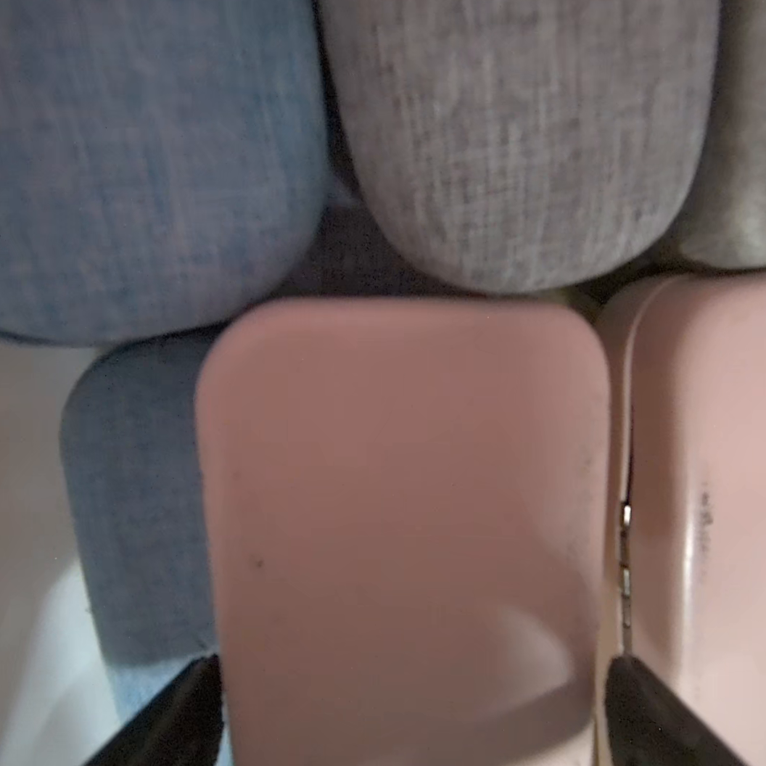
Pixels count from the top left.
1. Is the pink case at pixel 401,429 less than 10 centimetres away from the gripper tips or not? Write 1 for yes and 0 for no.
1
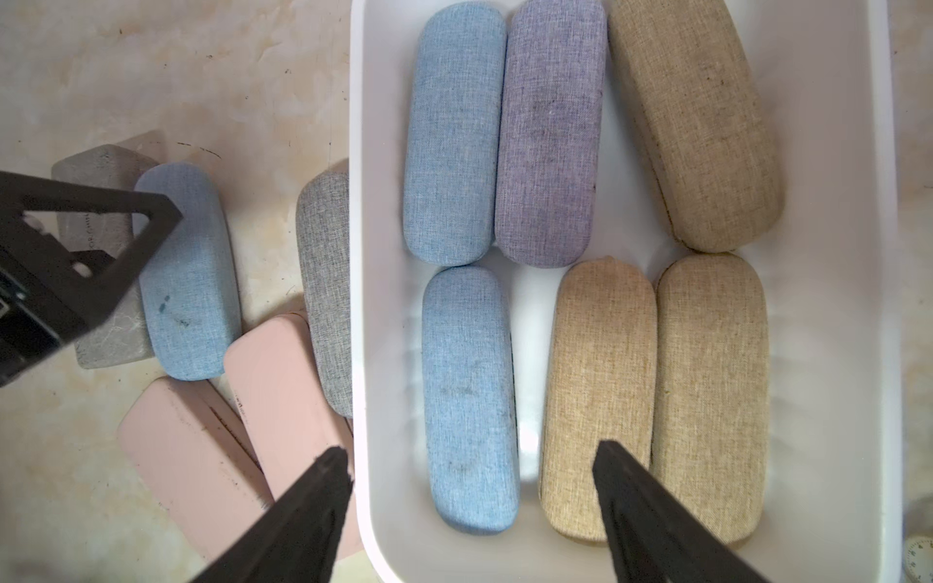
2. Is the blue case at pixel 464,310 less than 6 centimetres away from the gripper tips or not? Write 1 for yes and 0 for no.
0
